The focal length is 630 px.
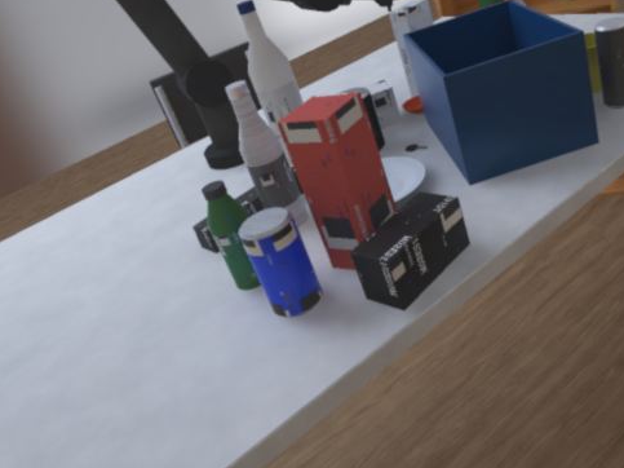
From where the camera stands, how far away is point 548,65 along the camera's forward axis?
0.829 metres

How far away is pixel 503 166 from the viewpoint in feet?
2.943

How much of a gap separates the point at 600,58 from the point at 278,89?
0.542 m

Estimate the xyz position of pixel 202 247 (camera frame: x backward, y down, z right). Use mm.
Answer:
(-1026, 21, -173)

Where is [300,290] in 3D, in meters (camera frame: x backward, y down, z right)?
(-0.762, 0.066, -0.013)

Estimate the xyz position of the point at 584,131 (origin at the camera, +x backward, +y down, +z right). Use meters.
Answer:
(-0.877, -0.148, 0.393)

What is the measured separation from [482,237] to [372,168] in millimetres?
165

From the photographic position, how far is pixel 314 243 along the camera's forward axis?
0.918 meters

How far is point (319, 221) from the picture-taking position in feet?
2.644

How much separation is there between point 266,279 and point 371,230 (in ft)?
0.461

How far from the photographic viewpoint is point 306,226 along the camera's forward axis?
3.184ft

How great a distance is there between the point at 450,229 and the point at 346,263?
147 millimetres

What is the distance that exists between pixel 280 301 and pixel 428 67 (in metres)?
0.423

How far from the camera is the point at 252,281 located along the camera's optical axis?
0.865 metres

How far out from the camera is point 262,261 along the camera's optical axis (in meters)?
0.741

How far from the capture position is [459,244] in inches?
30.22

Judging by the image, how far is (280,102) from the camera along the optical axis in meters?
1.139

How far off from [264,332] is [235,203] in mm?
173
